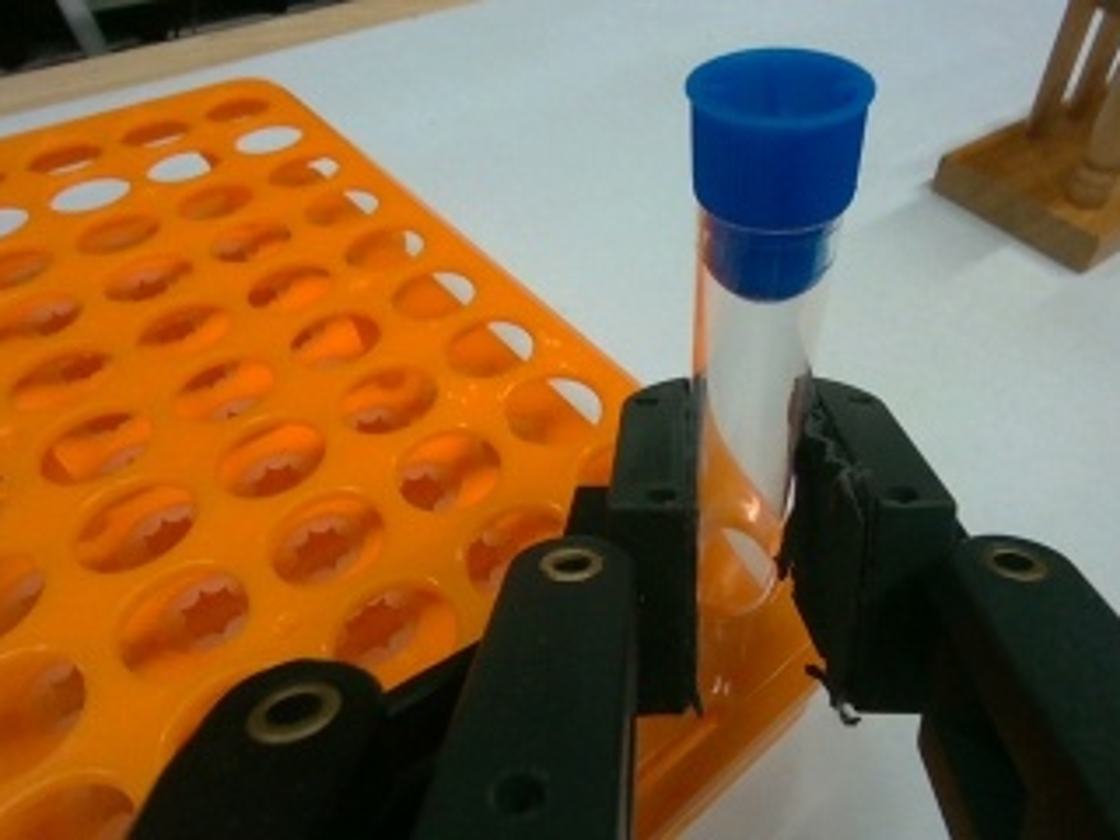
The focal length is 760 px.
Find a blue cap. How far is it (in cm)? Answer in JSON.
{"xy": [782, 99], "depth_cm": 6.1}
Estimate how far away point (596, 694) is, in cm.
5.6
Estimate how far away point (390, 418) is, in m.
0.146
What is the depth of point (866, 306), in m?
0.246
